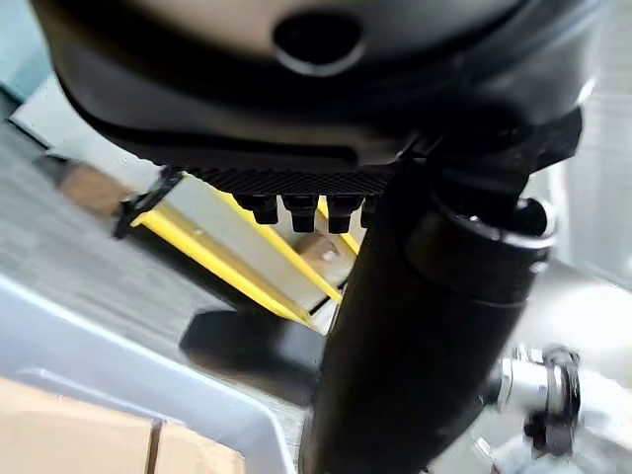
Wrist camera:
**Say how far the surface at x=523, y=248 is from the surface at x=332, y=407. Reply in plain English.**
The estimated distance from the surface at x=332, y=407 to the surface at x=523, y=248 is 2.6 inches.

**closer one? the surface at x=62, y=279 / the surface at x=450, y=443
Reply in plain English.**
The surface at x=62, y=279 and the surface at x=450, y=443 differ in depth, and the closer of them is the surface at x=450, y=443.

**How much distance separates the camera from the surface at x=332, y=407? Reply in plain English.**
The surface at x=332, y=407 has a depth from the camera of 3.5 inches.

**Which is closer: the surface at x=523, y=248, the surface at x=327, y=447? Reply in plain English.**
Weighing the surface at x=523, y=248 against the surface at x=327, y=447 for camera distance, the nearer is the surface at x=523, y=248.

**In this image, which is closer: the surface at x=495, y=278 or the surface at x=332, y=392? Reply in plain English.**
When the surface at x=495, y=278 and the surface at x=332, y=392 are compared by distance to the camera, the closer is the surface at x=495, y=278.

